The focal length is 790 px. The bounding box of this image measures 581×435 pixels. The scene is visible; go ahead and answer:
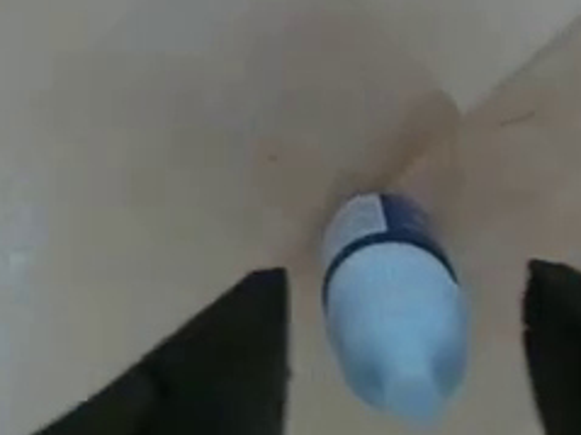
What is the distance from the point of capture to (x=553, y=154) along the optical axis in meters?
0.127

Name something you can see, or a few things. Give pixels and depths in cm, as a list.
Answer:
- tiny blue food coloring bottle [392, 300]: 9.7 cm

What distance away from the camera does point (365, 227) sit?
0.116m

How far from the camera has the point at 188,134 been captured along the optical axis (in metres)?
0.128

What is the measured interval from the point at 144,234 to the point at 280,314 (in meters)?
0.047

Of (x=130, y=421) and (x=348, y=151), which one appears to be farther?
(x=348, y=151)

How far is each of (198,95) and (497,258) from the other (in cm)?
5.7

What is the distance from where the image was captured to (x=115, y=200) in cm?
13.2

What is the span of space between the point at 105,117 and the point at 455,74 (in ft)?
0.186

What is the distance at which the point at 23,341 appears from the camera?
0.140 m

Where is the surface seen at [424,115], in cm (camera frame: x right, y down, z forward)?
(2.2, -1.7, 12.6)

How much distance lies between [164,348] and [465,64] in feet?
0.229

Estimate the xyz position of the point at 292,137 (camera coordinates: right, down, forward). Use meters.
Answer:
(0.000, -0.013, 0.128)

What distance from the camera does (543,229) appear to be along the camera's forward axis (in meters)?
0.131

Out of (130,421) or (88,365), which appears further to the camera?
(88,365)

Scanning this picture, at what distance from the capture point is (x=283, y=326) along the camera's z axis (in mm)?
94

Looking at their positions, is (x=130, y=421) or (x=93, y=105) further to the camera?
(x=93, y=105)

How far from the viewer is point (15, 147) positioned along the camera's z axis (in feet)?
0.425
